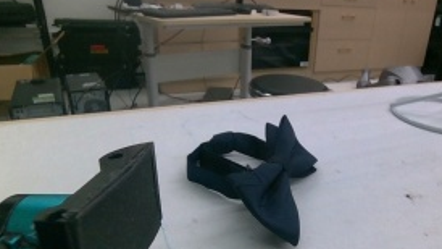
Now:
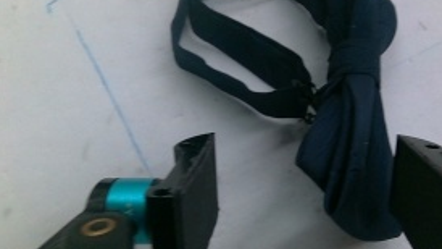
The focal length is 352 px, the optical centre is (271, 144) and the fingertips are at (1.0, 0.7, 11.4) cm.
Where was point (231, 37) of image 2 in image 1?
[217, 164]
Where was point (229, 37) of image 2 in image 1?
[216, 164]
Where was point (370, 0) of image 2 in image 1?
[286, 142]
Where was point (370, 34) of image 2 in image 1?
[284, 151]
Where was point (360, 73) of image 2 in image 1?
[274, 163]
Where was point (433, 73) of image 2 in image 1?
[340, 189]
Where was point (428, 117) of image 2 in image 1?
[334, 205]
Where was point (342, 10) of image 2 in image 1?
[273, 147]
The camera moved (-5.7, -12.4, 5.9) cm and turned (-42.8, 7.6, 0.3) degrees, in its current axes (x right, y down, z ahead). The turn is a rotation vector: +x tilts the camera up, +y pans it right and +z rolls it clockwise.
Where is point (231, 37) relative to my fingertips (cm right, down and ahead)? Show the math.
Match in image 1: (217, 164)
Lens distortion: small
Without the rotation = (217, 164) rotated by (42.8, -7.6, -0.3) degrees = (140, -152)
Parallax in y = -152 - 37 = -189 px
Pixels from centre = -152 - 144 = -296 px
Depth = (focal length * move down - pixels from centre * move ahead) / parallax = (352 * (-12.4) - (-296) * 5.9) / (-189) = (-4364.8 - (-1746.4)) / (-189) = -2618.4 / (-189) = 13.9 cm
Right of the camera = (x - centre x) * depth / focal length = (231 - 271) * 13.9 / 352 = -1.6 cm
Down from the camera = (y - centre y) * depth / focal length = (37 - 144) * 13.9 / 352 = -4.2 cm
From the fingertips = (right, down, depth) - fingertips = (-1.6, -4.2, 13.9) - (1.0, 0.7, 11.4) = (-2.6, -4.9, 2.5) cm
Would the fingertips close on that exact spot? no
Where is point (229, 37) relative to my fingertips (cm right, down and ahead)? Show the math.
Match in image 1: (216, 164)
Lens distortion: small
Without the rotation = (216, 164) rotated by (42.8, -7.6, -0.3) degrees = (139, -152)
Parallax in y = -152 - 37 = -189 px
Pixels from centre = -152 - 144 = -296 px
Depth = (focal length * move down - pixels from centre * move ahead) / parallax = (352 * (-12.4) - (-296) * 5.9) / (-189) = (-4364.8 - (-1746.4)) / (-189) = -2618.4 / (-189) = 13.9 cm
Right of the camera = (x - centre x) * depth / focal length = (229 - 271) * 13.9 / 352 = -1.7 cm
Down from the camera = (y - centre y) * depth / focal length = (37 - 144) * 13.9 / 352 = -4.2 cm
From the fingertips = (right, down, depth) - fingertips = (-1.7, -4.2, 13.9) - (1.0, 0.7, 11.4) = (-2.7, -4.9, 2.5) cm
Would the fingertips close on that exact spot? no
